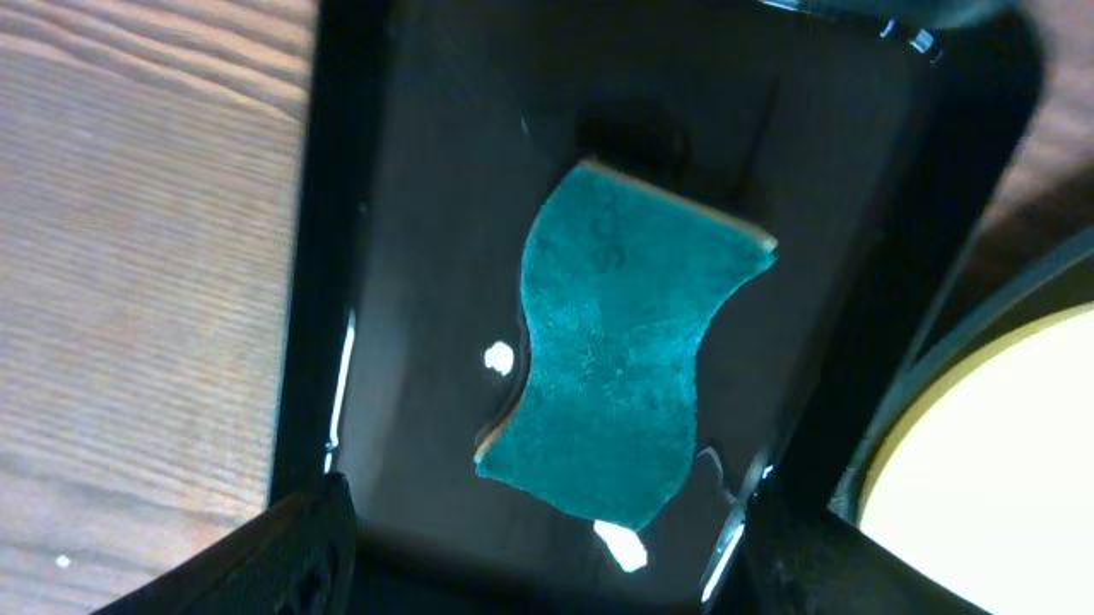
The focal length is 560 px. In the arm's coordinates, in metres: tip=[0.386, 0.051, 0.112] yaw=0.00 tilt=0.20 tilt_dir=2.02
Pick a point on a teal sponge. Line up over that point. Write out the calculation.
Teal sponge: at (640, 258)
Where the gripper would land: (572, 333)
Gap right in the picture ≈ 0.021 m
Gap up in the picture ≈ 0.026 m
Picture right, in the arm's axes = (cos(yaw), sin(yaw)) = (cos(0.00), sin(0.00)) = (1.000, 0.000)
Picture up, in the arm's axes = (-sin(yaw), cos(yaw)) = (0.000, 1.000)
Move = gap right × picture right + gap up × picture up = 0.021 × (1.000, 0.000) + 0.026 × (0.000, 1.000) = (0.021, 0.026) m
Target = tip + move = (0.386, 0.051) + (0.021, 0.026) = (0.407, 0.077) m
Distance to move = √(0.021² + 0.026²) = 0.033 m
Lined up before moving (within 0.02 m)? 0.033 ≥ 0.02, so no
